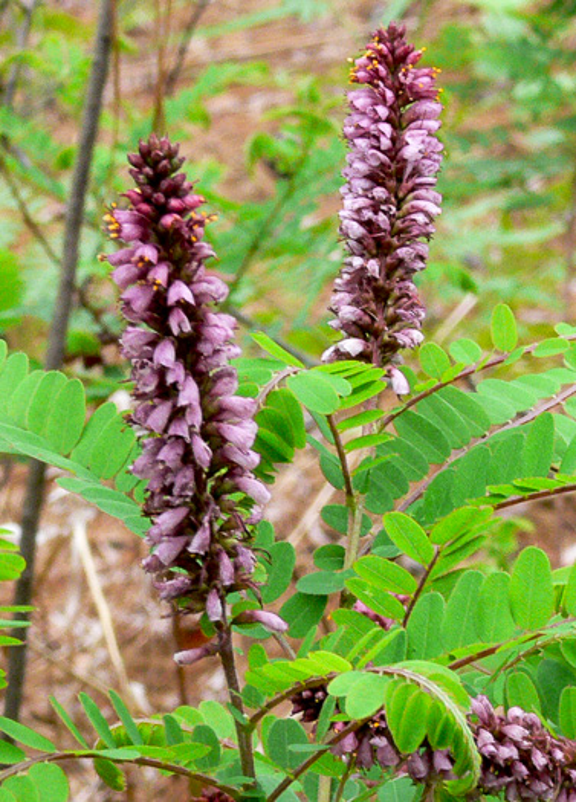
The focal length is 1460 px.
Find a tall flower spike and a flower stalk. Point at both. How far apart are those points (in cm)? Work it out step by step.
Tall flower spike: at (182, 391), depth ≈ 27.3 cm
Flower stalk: at (385, 200), depth ≈ 32.4 cm
Offset in the image plane ≈ 6.0 cm
Depth offset = 32.4 - 27.3 = 5.1 cm
Straight-line distance = √(offset in the image plane² + depth offset²) = √(6.0² + 5.1²) = 7.9 cm
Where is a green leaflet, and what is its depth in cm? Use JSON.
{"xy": [532, 590], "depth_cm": 29.7}
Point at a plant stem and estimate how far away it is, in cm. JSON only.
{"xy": [236, 701], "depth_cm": 29.5}
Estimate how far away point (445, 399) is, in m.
0.342
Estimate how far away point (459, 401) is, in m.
0.343
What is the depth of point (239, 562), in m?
0.285
